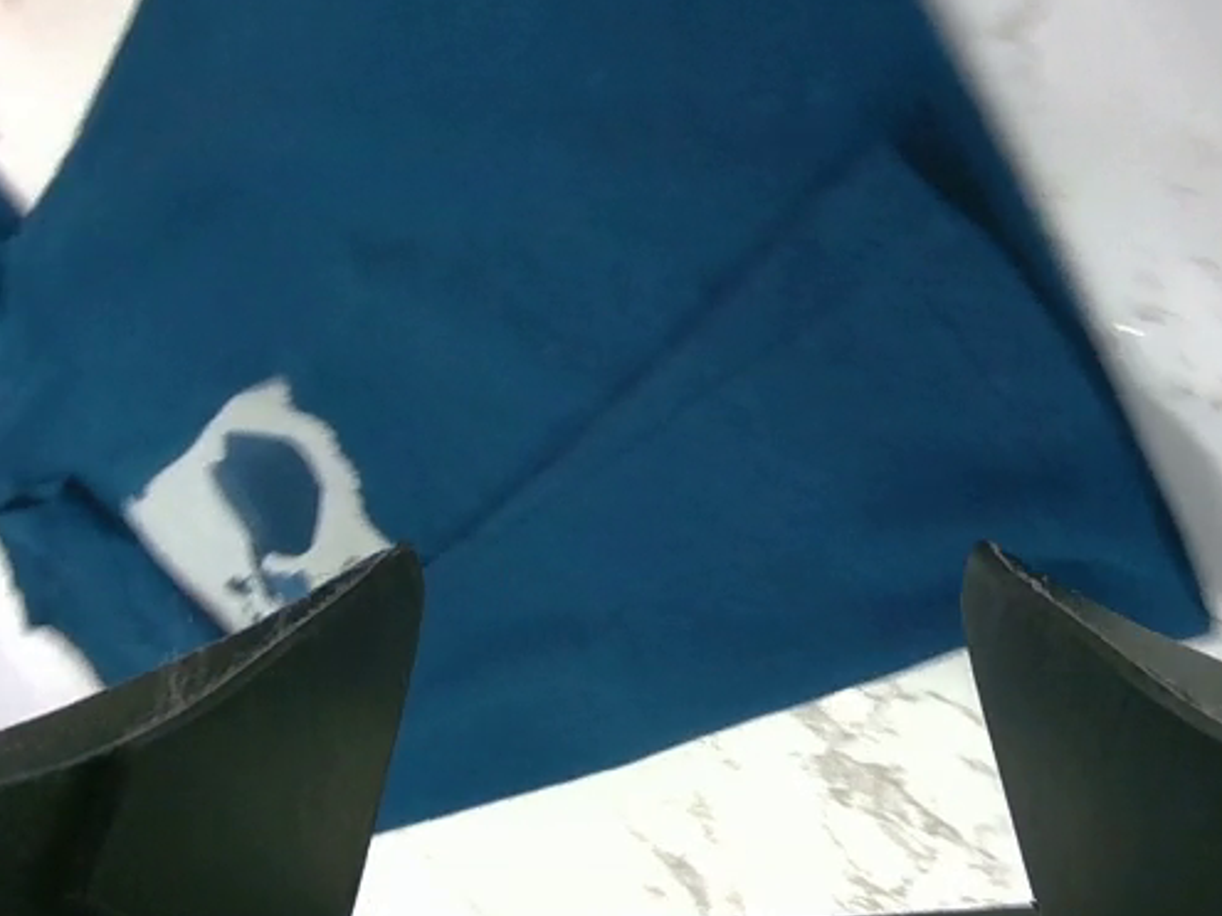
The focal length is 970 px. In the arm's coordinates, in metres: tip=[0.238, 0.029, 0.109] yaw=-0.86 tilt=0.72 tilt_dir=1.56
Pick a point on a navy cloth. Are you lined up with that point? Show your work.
Navy cloth: at (534, 211)
Where the gripper would land if it went straight down: (919, 386)
Offset right in the image ≈ -0.114 m
Offset up in the image ≈ 0.028 m
Image right, in the arm's axes = (cos(yaw), sin(yaw)) = (cos(-0.86), sin(-0.86)) = (0.652, -0.758)
Image up, in the arm's axes = (-sin(yaw), cos(yaw)) = (0.758, 0.652)
Move = offset right × image right + offset up × image up = -0.114 × (0.652, -0.758) + 0.028 × (0.758, 0.652) = (-0.053, 0.105) m
Goal = tip + move = (0.238, 0.029) + (-0.053, 0.105) = (0.185, 0.134) m
Length of the move = √((-0.053)² + 0.105²) = 0.118 m
Lined up (within 0.02 m)? 0.118 ≥ 0.02, so no
